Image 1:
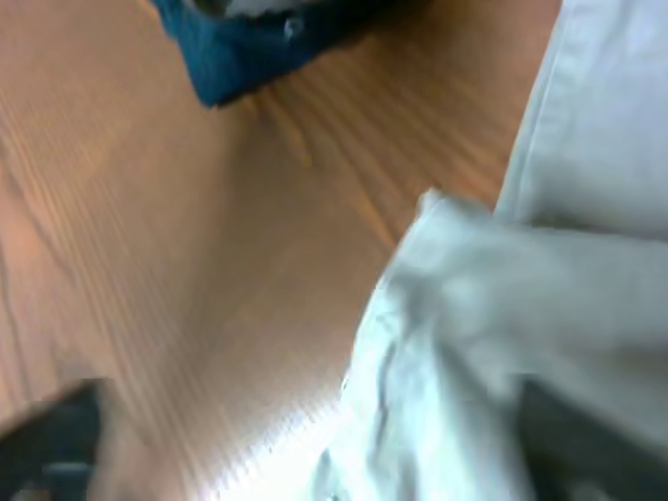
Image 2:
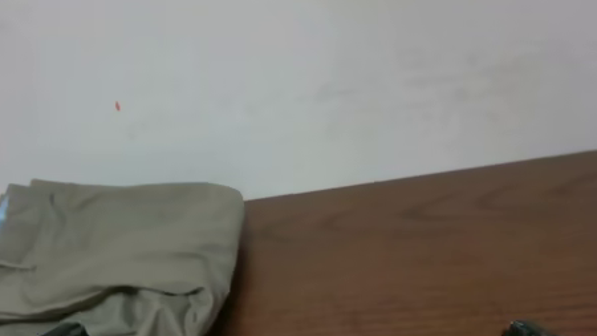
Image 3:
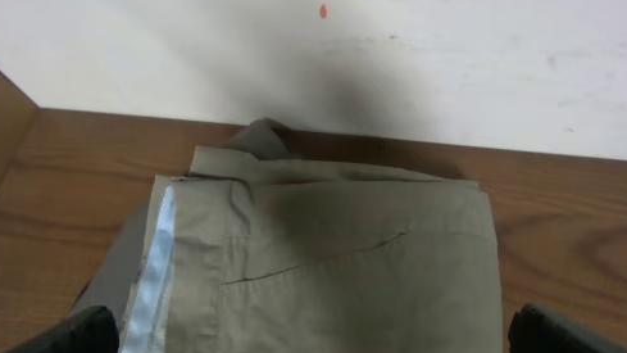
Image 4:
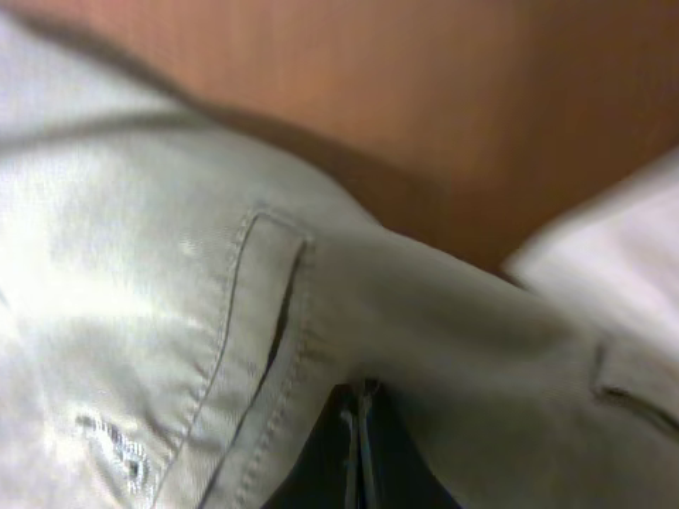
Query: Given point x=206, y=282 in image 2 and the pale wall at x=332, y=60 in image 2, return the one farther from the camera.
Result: the pale wall at x=332, y=60 in image 2
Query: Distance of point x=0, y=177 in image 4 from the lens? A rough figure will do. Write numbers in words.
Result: one hundred thirty-nine millimetres
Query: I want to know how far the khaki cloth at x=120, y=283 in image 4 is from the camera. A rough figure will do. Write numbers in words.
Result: one hundred thirty-one millimetres
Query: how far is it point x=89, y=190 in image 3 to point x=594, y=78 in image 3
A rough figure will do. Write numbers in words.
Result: four hundred ninety-one millimetres
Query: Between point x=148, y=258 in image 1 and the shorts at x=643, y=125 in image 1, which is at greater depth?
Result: point x=148, y=258 in image 1
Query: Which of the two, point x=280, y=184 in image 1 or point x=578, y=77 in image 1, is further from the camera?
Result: point x=280, y=184 in image 1
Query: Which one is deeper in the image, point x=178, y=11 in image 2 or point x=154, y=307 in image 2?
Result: point x=178, y=11 in image 2
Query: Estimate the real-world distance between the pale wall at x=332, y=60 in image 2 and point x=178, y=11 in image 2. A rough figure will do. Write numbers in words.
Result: two hundred six millimetres
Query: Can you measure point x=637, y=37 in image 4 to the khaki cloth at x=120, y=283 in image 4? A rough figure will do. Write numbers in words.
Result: one hundred forty millimetres
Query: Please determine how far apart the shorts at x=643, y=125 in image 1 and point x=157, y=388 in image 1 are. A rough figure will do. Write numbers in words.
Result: two hundred ninety-one millimetres
